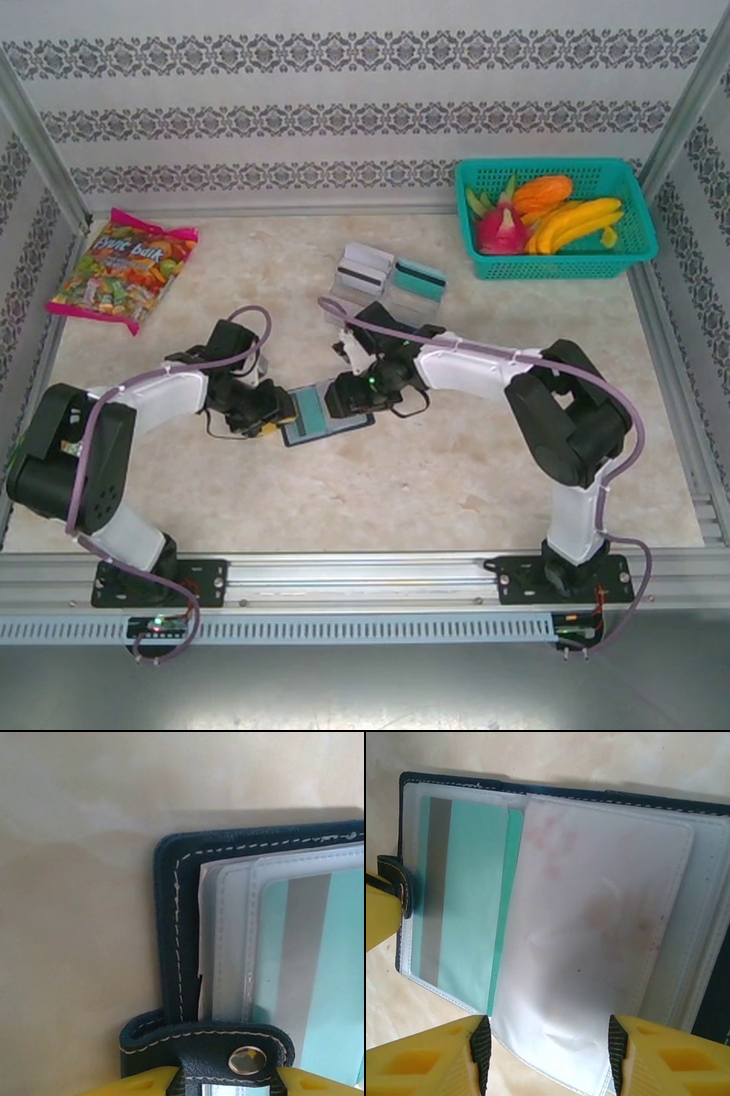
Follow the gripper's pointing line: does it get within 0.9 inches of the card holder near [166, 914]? No
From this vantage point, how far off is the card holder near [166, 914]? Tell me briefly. Looks like 2.9 inches.
